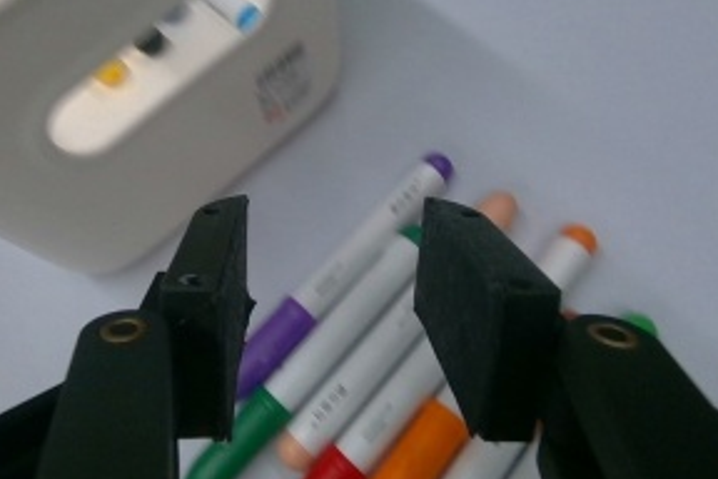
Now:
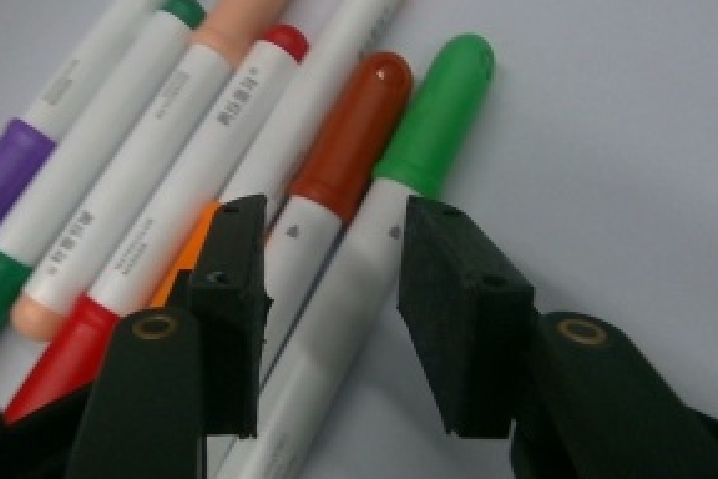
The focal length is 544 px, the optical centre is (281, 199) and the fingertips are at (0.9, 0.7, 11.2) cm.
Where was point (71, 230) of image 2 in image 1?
[328, 396]
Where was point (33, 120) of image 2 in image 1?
[302, 301]
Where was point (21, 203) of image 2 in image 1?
[287, 362]
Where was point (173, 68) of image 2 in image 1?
[407, 284]
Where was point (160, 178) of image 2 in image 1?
[392, 370]
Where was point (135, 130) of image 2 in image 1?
[377, 327]
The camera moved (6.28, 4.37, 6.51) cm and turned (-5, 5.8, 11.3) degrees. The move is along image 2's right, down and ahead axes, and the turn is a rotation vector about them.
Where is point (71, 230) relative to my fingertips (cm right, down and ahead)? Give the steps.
Same point in image 1: (328, 396)
Lens distortion: small
Without the rotation = (328, 396) rotated by (5, -5.8, -11.3) degrees = (304, 336)
Parallax in x = 304 - 71 = 233 px
Pixels from centre = 304 - 281 = 23 px
Depth = (focal length * move right - pixels from centre * move ahead) / parallax = (544 * 6.28 - 23 * 6.51) / 233 = (3416.32 - 149.73) / 233 = 3266.59 / 233 = 14.0 cm
Right of the camera = (x - centre x) * depth / focal length = (71 - 281) * 14.0 / 544 = -5.4 cm
Down from the camera = (y - centre y) * depth / focal length = (230 - 199) * 14.0 / 544 = 0.8 cm
Offset = (right, down, depth) - fingertips = (-5.4, 0.8, 14.0) - (0.9, 0.7, 11.2) = (-6.3, 0.1, 2.8) cm
If I closed now, would that point be between the fingertips? no
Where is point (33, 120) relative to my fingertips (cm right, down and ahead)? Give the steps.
Same point in image 1: (302, 301)
Lens distortion: small
Without the rotation = (302, 301) rotated by (5, -5.8, -11.3) degrees = (262, 252)
Parallax in x = 262 - 33 = 229 px
Pixels from centre = 262 - 281 = -19 px
Depth = (focal length * move right - pixels from centre * move ahead) / parallax = (544 * 6.28 - (-19) * 6.51) / 229 = (3416.32 - (-123.69)) / 229 = 3540.01 / 229 = 15.5 cm
Right of the camera = (x - centre x) * depth / focal length = (33 - 281) * 15.5 / 544 = -7.1 cm
Down from the camera = (y - centre y) * depth / focal length = (120 - 199) * 15.5 / 544 = -2.3 cm
Offset = (right, down, depth) - fingertips = (-7.1, -2.3, 15.5) - (0.9, 0.7, 11.2) = (-8.0, -3.0, 4.3) cm
If I closed now, would that point be between the fingertips? no
